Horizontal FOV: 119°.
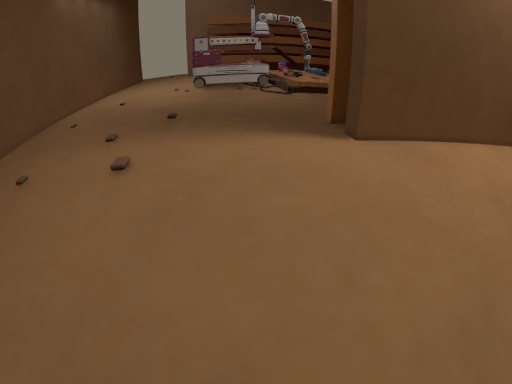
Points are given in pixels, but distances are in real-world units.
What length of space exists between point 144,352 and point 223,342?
0.106 m

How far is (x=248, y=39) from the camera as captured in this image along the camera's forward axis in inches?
90.21

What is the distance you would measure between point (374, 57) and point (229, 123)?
694 millimetres

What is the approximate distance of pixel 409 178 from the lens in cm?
65.1

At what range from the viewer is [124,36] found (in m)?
2.989

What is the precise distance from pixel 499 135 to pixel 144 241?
2.051m

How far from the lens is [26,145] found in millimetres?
1093

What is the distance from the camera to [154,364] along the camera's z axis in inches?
9.26

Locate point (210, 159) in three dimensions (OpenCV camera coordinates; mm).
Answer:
(-141, -101, 753)

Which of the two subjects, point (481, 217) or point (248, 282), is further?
point (481, 217)

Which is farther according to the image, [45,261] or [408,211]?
[408,211]

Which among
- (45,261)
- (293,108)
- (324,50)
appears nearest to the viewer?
(45,261)

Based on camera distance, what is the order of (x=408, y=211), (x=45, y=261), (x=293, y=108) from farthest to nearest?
(x=293, y=108)
(x=408, y=211)
(x=45, y=261)

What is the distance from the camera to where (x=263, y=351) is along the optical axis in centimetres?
26.1

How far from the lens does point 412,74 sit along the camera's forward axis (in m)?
0.803

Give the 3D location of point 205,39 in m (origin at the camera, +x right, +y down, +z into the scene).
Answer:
(-0.522, -1.577, 2.180)

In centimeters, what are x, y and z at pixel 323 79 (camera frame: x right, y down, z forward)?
(66.4, -110.7, 219.4)

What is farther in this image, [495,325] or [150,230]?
[150,230]

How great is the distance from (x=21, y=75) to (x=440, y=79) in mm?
2523

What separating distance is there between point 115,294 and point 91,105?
2.604 metres

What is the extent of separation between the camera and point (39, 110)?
1.313 metres

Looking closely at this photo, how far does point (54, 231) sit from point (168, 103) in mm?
1452

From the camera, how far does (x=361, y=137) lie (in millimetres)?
921
